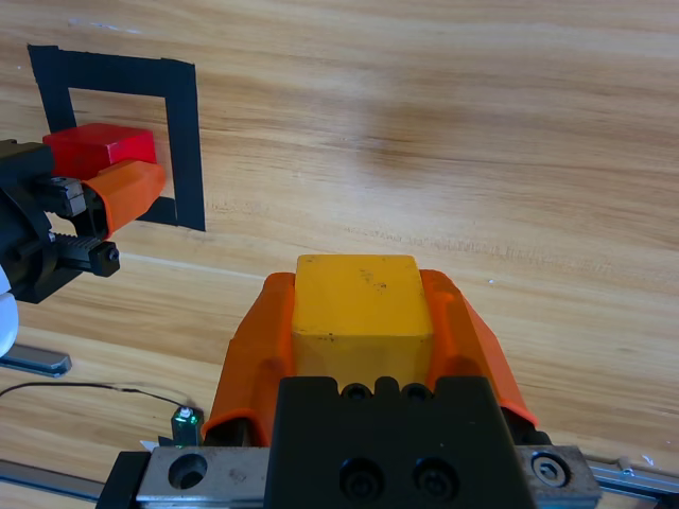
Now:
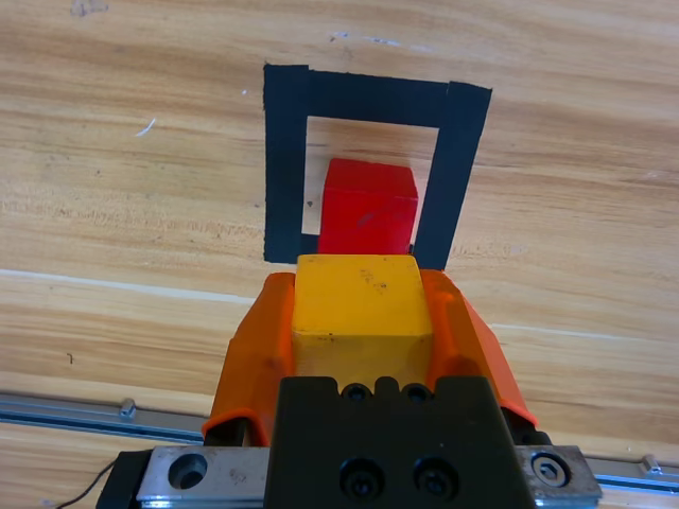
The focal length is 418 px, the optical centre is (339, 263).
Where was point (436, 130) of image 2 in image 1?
[163, 99]
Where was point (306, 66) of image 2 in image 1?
[56, 46]
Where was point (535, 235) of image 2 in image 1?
[267, 193]
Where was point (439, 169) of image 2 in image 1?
[175, 132]
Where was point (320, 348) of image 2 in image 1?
moved
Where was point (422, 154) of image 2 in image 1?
[159, 119]
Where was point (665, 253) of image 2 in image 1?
[383, 214]
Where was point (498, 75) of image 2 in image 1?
[195, 52]
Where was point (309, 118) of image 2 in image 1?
[69, 89]
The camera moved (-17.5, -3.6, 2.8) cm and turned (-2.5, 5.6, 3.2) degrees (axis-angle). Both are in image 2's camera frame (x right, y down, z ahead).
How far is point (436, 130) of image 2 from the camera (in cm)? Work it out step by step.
In image 1: (163, 99)
Lens distortion: small
Corrected for the turn = (163, 99) rotated by (2.5, -5.6, -3.2) degrees = (99, 81)
Disparity in x = 99 - 436 = -337 px
Pixels from centre = 99 - 339 = -240 px
Depth = (focal length · move right - pixels from centre · move ahead) / disparity = (418 · (-17.5) - (-240) · 2.8) / (-337) = (-7315 - (-672)) / (-337) = -6643 / (-337) = 19.7 cm
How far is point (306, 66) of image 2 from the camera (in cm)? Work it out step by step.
In image 1: (56, 46)
Lens distortion: small
Corrected for the turn = (56, 46) rotated by (2.5, -5.6, -3.2) degrees = (-30, 23)
Disparity in x = -30 - 306 = -336 px
Pixels from centre = -30 - 339 = -369 px
Depth = (focal length · move right - pixels from centre · move ahead) / disparity = (418 · (-17.5) - (-369) · 2.8) / (-336) = (-7315 - (-1033.2)) / (-336) = -6281.8 / (-336) = 18.7 cm
